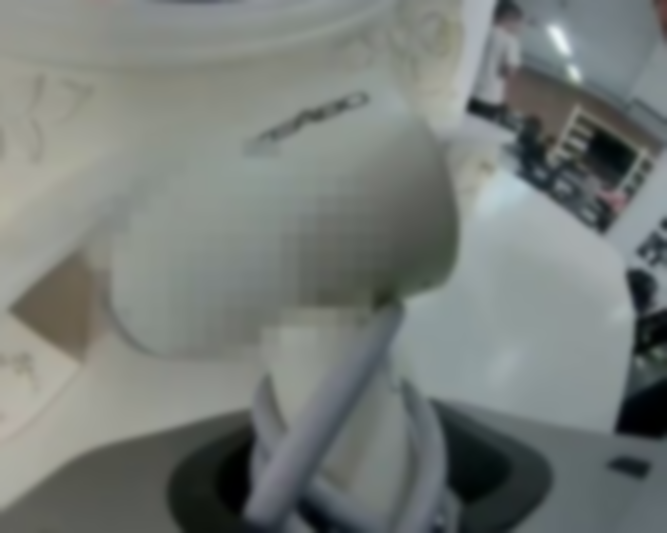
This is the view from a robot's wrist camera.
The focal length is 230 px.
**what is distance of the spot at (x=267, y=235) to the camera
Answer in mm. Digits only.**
67

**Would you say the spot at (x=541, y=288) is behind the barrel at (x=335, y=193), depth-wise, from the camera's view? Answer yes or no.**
Yes.

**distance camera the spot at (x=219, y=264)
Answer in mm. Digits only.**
70

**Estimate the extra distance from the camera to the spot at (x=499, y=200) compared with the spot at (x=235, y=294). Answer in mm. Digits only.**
214

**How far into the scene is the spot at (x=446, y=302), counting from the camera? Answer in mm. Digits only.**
163

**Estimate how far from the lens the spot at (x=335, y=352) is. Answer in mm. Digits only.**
73

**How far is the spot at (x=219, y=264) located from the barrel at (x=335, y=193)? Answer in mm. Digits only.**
42

